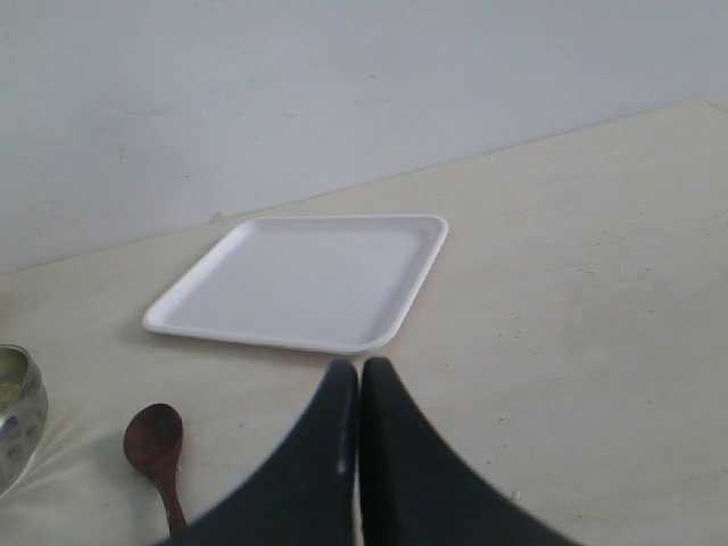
Give me the in-plane correction for aiming the gripper at the spoon. In inches, please. Answer: Left: 6 inches, down: 7 inches.
Give me the in-plane correction for aiming the gripper at the round metal bowl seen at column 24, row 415. In inches, please. Answer: Left: 9 inches, down: 7 inches.
How far forward along the gripper's axis does the spoon sit relative to the gripper's fingertips, in inches? Answer: Roughly 9 inches.
Where along the depth axis is the round metal bowl, counting from the camera, in inches? Answer: Roughly 16 inches.
